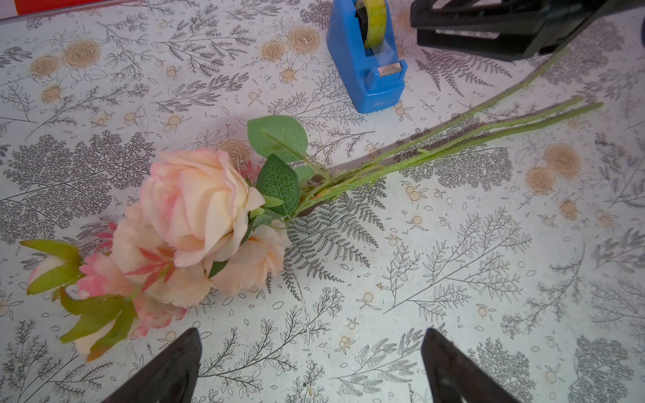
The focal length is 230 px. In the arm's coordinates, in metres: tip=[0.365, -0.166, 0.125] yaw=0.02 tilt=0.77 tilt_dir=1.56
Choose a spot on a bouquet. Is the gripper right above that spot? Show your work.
Bouquet: pixel (202, 237)
Going straight down, the gripper lands at: (311, 309)
Offset right in the image ~ -0.060 m
Offset up in the image ~ 0.042 m
Image right, in the arm's axes = (cos(yaw), sin(yaw)) = (cos(0.02), sin(0.02)) = (1.000, 0.020)
Image up, in the arm's axes = (-sin(yaw), cos(yaw)) = (-0.020, 1.000)
Move = offset right * image right + offset up * image up = -0.060 * (1.000, 0.020) + 0.042 * (-0.020, 1.000) = (-0.061, 0.041) m
Target = tip + move = (0.365, -0.166) + (-0.061, 0.041) = (0.304, -0.125) m
Length of the move = sqrt((-0.061)**2 + 0.041**2) = 0.073 m
Lined up (within 0.02 m)? 0.073 >= 0.02, so no
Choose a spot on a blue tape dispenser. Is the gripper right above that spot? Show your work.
Blue tape dispenser: pixel (370, 68)
Going straight down, the gripper lands at: (311, 309)
Offset right in the image ~ 0.058 m
Offset up in the image ~ 0.214 m
Image right, in the arm's axes = (cos(yaw), sin(yaw)) = (cos(0.02), sin(0.02)) = (1.000, 0.020)
Image up, in the arm's axes = (-sin(yaw), cos(yaw)) = (-0.020, 1.000)
Move = offset right * image right + offset up * image up = 0.058 * (1.000, 0.020) + 0.214 * (-0.020, 1.000) = (0.054, 0.215) m
Target = tip + move = (0.365, -0.166) + (0.054, 0.215) = (0.419, 0.049) m
Length of the move = sqrt(0.054**2 + 0.215**2) = 0.222 m
Lined up (within 0.02 m)? 0.222 >= 0.02, so no
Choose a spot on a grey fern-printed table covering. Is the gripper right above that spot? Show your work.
Grey fern-printed table covering: pixel (491, 245)
Going straight down, the gripper lands at: (311, 309)
Offset right in the image ~ 0.173 m
Offset up in the image ~ 0.053 m
Image right, in the arm's axes = (cos(yaw), sin(yaw)) = (cos(0.02), sin(0.02)) = (1.000, 0.020)
Image up, in the arm's axes = (-sin(yaw), cos(yaw)) = (-0.020, 1.000)
Move = offset right * image right + offset up * image up = 0.173 * (1.000, 0.020) + 0.053 * (-0.020, 1.000) = (0.172, 0.056) m
Target = tip + move = (0.365, -0.166) + (0.172, 0.056) = (0.537, -0.110) m
Length of the move = sqrt(0.172**2 + 0.056**2) = 0.181 m
Lined up (within 0.02 m)? 0.181 >= 0.02, so no
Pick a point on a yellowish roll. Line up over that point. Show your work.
Yellowish roll: pixel (379, 24)
Going straight down, the gripper lands at: (311, 309)
Offset right in the image ~ 0.063 m
Offset up in the image ~ 0.241 m
Image right, in the arm's axes = (cos(yaw), sin(yaw)) = (cos(0.02), sin(0.02)) = (1.000, 0.020)
Image up, in the arm's axes = (-sin(yaw), cos(yaw)) = (-0.020, 1.000)
Move = offset right * image right + offset up * image up = 0.063 * (1.000, 0.020) + 0.241 * (-0.020, 1.000) = (0.058, 0.242) m
Target = tip + move = (0.365, -0.166) + (0.058, 0.242) = (0.423, 0.076) m
Length of the move = sqrt(0.058**2 + 0.242**2) = 0.249 m
Lined up before moving (within 0.02 m)? 0.249 >= 0.02, so no
